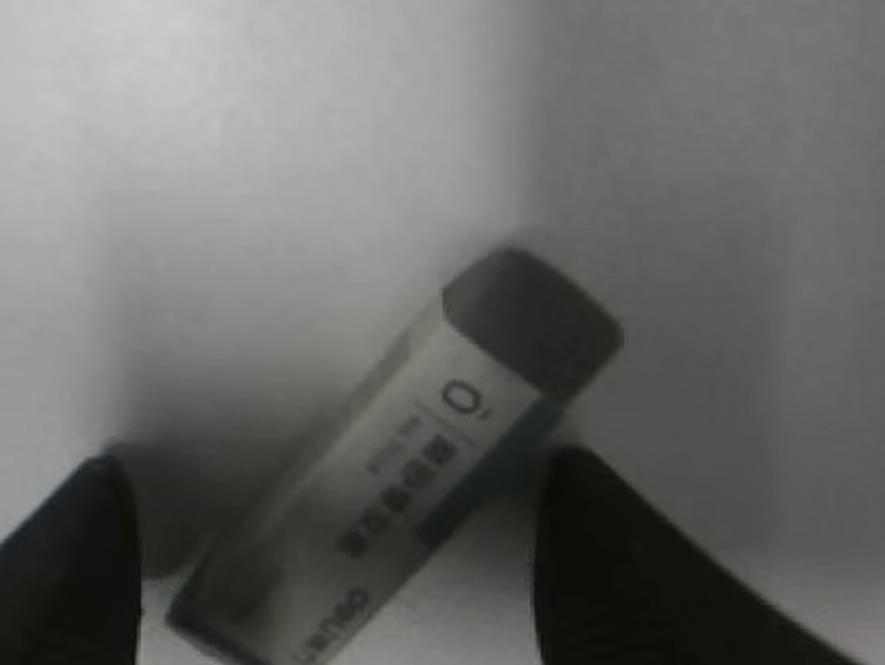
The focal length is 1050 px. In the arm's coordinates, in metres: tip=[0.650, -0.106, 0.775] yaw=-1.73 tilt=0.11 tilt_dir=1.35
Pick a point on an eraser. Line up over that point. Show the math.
Eraser: pixel (400, 495)
Spot straight below the gripper: (345, 540)
Error right in the image: about 0.007 m
Error up in the image: about 0.009 m
Image right, in the arm's axes = (cos(yaw), sin(yaw)) = (cos(-1.73), sin(-1.73)) = (-0.159, -0.987)
Image up, in the arm's axes = (-sin(yaw), cos(yaw)) = (0.987, -0.159)
Move = error right * image right + error up * image up = 0.007 * (-0.159, -0.987) + 0.009 * (0.987, -0.159) = (0.008, -0.008) m
Target = tip + move = (0.650, -0.106) + (0.008, -0.008) = (0.658, -0.114) m
Length of the move = sqrt(0.008^2 + (-0.008)^2) = 0.011 m
Lined up before moving (within 0.02 m)? 0.011 < 0.02, so yes
